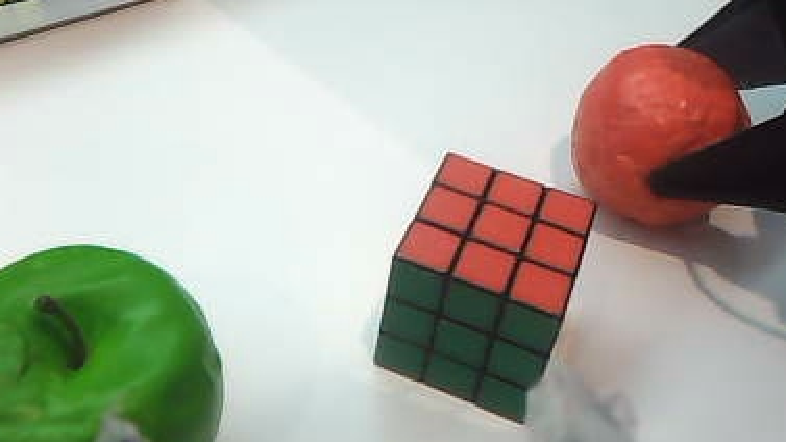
Prompt: In the camera image, which one lacks the other on its left side: the cube at (484, 269) or the red fruit at (659, 103)?
Response: The cube.

Prompt: Nudge the red fruit at (659, 103) a little rightward in the picture: are the short dark stem at (48, 305) and the red fruit at (659, 103) then further apart or closer together?
Response: Further apart.

Prompt: If the photo is rotated 180 degrees, on which side of the cube at (484, 269) does the short dark stem at (48, 305) appear, right or left?
Response: Right.

Prompt: Flicking between left and right images of a stereo camera here, which would appear to jump more: the short dark stem at (48, 305) or the red fruit at (659, 103)?
Response: The short dark stem.

Prompt: Which would a tape measure from the camera show a smaller reading for, the short dark stem at (48, 305) or the red fruit at (659, 103)?
Response: The short dark stem.

